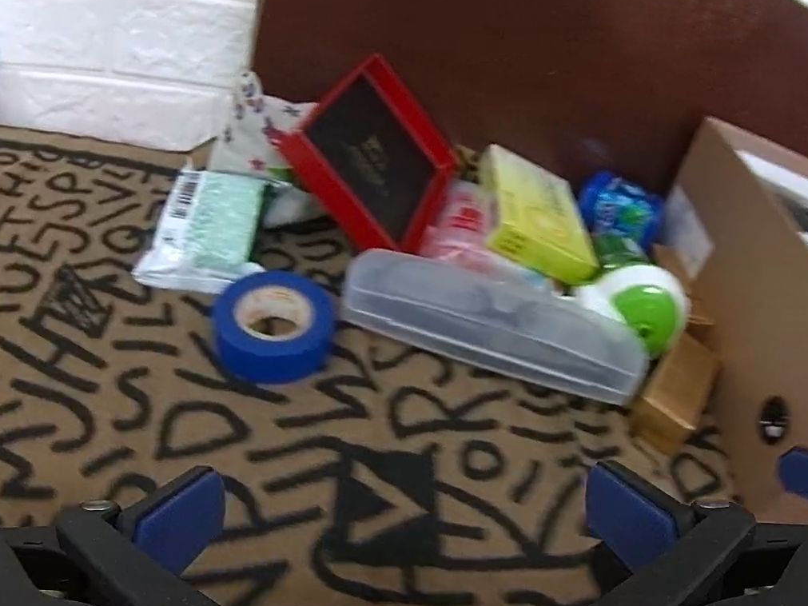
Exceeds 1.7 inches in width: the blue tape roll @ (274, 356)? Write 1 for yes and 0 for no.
1
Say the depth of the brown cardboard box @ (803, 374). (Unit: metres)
0.254 metres.
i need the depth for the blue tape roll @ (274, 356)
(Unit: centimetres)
25.8 centimetres.
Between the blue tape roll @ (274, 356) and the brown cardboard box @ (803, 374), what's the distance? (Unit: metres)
0.259 metres.
